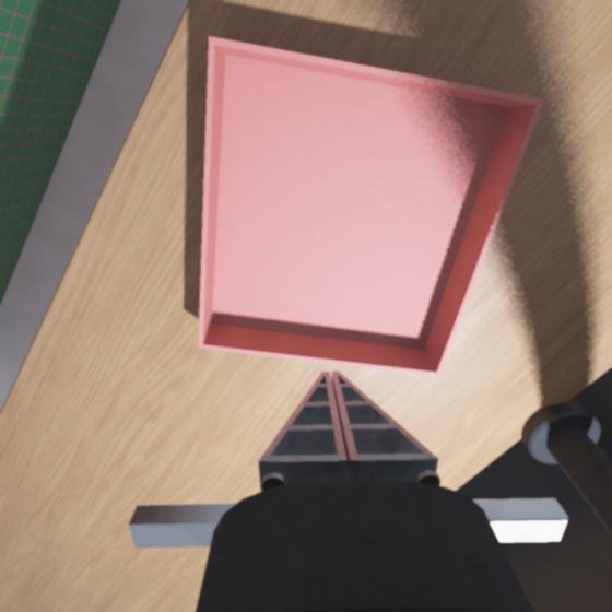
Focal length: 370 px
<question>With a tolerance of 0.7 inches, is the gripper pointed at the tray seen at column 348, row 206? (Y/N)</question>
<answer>N</answer>
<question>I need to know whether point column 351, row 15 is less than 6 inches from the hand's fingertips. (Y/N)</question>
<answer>N</answer>
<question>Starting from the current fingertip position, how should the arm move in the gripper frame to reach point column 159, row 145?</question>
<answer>left 5.4 inches, up 3.3 inches and forward 9.6 inches</answer>
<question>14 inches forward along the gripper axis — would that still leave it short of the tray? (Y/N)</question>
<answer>N</answer>
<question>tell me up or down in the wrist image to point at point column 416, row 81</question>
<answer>up</answer>
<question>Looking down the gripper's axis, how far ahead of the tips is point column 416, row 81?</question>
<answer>approx. 7.8 inches</answer>
